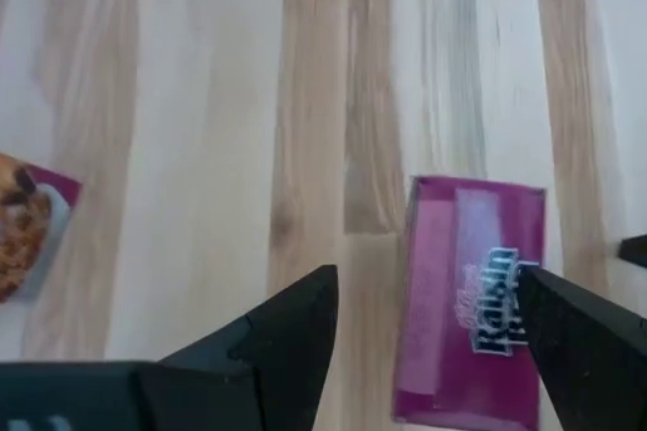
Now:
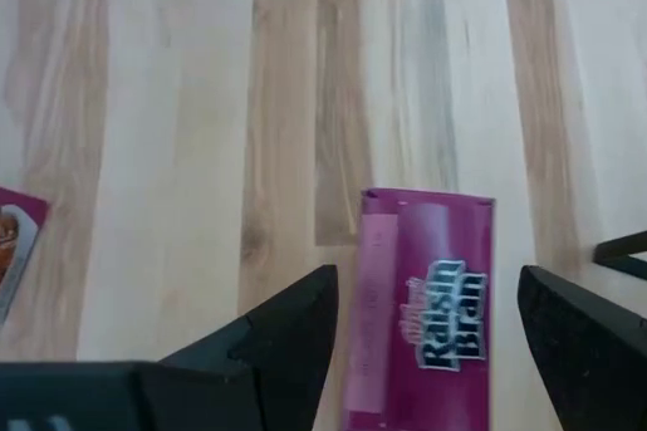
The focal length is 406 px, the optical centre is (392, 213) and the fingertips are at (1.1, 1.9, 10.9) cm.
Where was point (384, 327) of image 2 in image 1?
[439, 312]
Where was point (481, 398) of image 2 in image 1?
[532, 383]
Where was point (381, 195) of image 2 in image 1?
[433, 182]
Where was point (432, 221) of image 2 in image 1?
[485, 209]
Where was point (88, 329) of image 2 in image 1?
[120, 311]
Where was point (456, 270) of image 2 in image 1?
[510, 258]
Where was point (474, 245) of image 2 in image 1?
[525, 234]
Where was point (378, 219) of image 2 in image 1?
[431, 205]
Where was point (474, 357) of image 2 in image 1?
[524, 343]
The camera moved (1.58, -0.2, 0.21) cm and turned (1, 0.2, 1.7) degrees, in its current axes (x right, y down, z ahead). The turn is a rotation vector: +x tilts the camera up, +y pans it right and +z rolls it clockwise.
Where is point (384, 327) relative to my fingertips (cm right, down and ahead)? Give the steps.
Match in image 1: (439, 312)
Lens distortion: small
Corrected for the turn = (439, 312) rotated by (-1, -0.2, -1.7) degrees = (441, 318)
Shift in x = 441 - 384 = 57 px
Pixels from centre = 441 - 392 = 49 px
Depth = (focal length * move right - pixels from centre * move ahead) / shift = (406 * 1.58 - 49 * 0.21) / 57 = (641.48 - 10.29) / 57 = 631.19 / 57 = 11.1 cm
Right of the camera = (x - centre x) * depth / focal length = (384 - 392) * 11.1 / 406 = -0.2 cm
Down from the camera = (y - centre y) * depth / focal length = (327 - 213) * 11.1 / 406 = 3.1 cm
From the fingertips = (right, down, depth) - fingertips = (-0.2, 3.1, 11.1) - (1.1, 1.9, 10.9) = (-1.3, 1.2, 0.2) cm
Between the fingers? maybe
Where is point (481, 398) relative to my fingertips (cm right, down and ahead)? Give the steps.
Match in image 1: (532, 383)
Lens distortion: small
Corrected for the turn = (532, 383) rotated by (-1, -0.2, -1.7) degrees = (537, 387)
Shift in x = 537 - 481 = 56 px
Pixels from centre = 537 - 392 = 145 px
Depth = (focal length * move right - pixels from centre * move ahead) / shift = (406 * 1.58 - 145 * 0.21) / 56 = (641.48 - 30.45) / 56 = 611.03 / 56 = 10.9 cm
Right of the camera = (x - centre x) * depth / focal length = (481 - 392) * 10.9 / 406 = 2.4 cm
Down from the camera = (y - centre y) * depth / focal length = (398 - 213) * 10.9 / 406 = 5.0 cm
From the fingertips = (right, down, depth) - fingertips = (2.4, 5.0, 10.9) - (1.1, 1.9, 10.9) = (1.3, 3.1, 0.0) cm
Between the fingers? no
